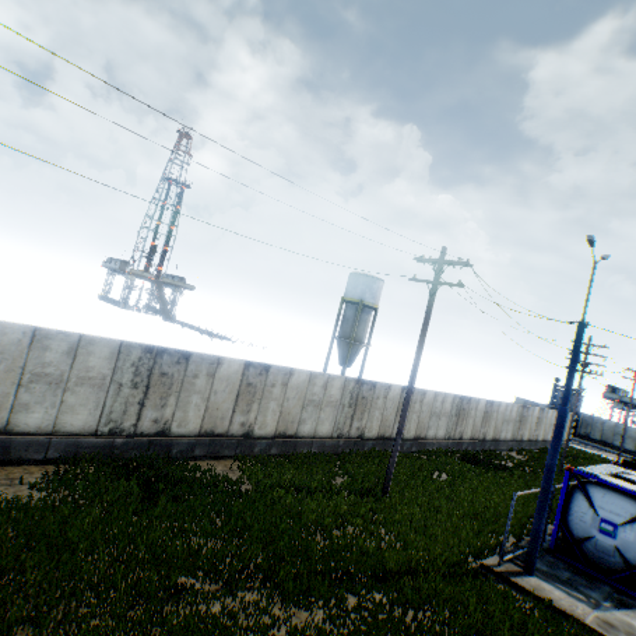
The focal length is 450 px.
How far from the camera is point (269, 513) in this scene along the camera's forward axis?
13.0 metres

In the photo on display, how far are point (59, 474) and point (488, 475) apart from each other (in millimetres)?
20814

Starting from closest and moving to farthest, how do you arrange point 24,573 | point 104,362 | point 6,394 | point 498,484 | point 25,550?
point 24,573 < point 25,550 < point 6,394 < point 104,362 < point 498,484

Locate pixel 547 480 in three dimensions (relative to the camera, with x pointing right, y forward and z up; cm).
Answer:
(691, 1446, -492)

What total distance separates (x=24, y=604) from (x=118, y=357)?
726cm

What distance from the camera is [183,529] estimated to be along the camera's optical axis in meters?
11.1

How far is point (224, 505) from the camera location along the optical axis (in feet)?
43.3

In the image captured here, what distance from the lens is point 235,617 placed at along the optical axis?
344 inches

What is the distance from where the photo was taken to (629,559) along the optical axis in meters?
15.5

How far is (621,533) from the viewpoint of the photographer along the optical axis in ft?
51.3

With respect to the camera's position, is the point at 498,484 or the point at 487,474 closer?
the point at 498,484

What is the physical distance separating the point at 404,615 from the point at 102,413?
9.63 meters

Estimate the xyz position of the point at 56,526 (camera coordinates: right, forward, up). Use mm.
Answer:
(-5395, 9181, -4288)

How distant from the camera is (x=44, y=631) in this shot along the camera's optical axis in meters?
6.90

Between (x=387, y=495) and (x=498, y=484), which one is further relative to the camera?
(x=498, y=484)

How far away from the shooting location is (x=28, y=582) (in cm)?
792

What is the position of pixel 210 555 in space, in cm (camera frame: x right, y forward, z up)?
(-246, 1035, -536)

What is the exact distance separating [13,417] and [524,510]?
20.3 meters

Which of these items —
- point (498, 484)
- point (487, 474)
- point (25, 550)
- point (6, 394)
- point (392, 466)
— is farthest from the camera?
point (487, 474)

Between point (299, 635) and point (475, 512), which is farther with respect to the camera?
point (475, 512)

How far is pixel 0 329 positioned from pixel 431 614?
12214 millimetres

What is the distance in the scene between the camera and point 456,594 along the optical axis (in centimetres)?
1197

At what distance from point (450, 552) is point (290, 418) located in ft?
25.4
